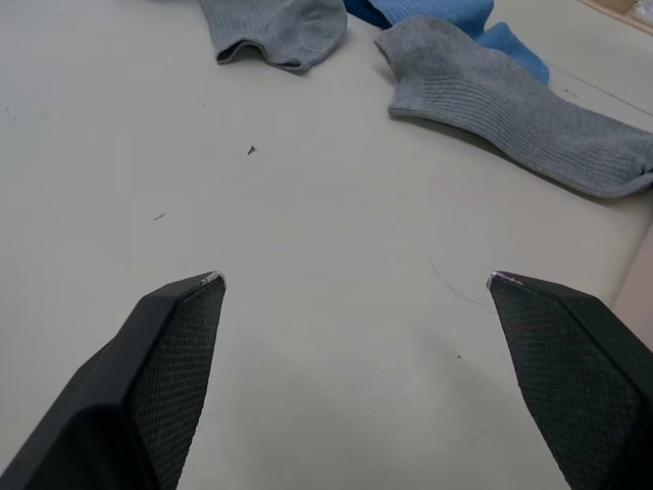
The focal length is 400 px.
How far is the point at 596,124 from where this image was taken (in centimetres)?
25.2

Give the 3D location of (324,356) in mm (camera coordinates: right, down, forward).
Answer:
(-1, 42, 147)

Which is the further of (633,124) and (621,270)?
(633,124)

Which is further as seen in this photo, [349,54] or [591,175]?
[349,54]

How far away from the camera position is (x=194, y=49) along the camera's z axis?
258 mm

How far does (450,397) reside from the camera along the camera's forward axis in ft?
0.446

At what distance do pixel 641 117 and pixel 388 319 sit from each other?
0.800ft

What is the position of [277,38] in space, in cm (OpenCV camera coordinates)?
(-3.3, -13.7, 26.4)

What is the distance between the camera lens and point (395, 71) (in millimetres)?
254

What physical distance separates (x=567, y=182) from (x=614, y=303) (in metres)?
0.073

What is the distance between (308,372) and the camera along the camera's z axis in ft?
0.459

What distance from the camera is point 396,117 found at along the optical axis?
24.2 cm

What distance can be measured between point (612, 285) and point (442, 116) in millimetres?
126

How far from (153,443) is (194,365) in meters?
0.020

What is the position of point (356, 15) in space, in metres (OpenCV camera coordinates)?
(0.023, -0.179, 0.311)

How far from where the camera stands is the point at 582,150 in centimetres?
23.4

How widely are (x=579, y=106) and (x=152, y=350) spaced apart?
297mm

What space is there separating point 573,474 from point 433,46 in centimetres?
24.9

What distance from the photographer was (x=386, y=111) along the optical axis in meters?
0.244

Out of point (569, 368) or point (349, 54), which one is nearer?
point (569, 368)

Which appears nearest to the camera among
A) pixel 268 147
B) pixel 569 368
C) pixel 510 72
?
pixel 569 368

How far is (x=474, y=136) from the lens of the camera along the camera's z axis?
23.9cm

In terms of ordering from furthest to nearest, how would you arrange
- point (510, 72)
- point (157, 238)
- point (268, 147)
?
point (510, 72) → point (268, 147) → point (157, 238)
